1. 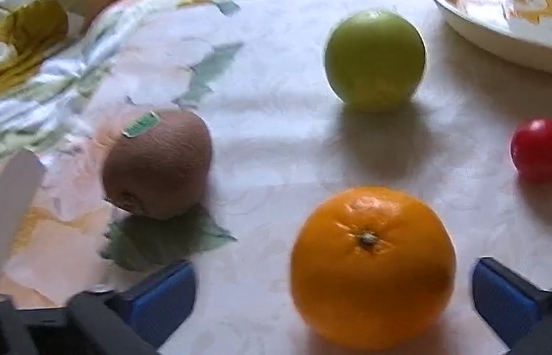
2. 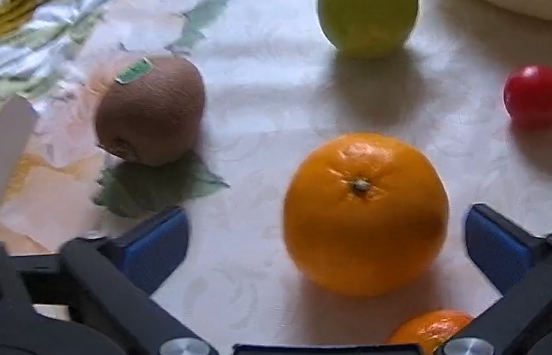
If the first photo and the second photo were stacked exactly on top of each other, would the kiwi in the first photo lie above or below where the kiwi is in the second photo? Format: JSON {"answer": "below"}
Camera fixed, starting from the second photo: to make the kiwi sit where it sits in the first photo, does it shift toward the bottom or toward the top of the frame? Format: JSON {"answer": "toward the bottom"}
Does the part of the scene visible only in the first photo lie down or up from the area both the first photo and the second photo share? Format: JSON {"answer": "up"}
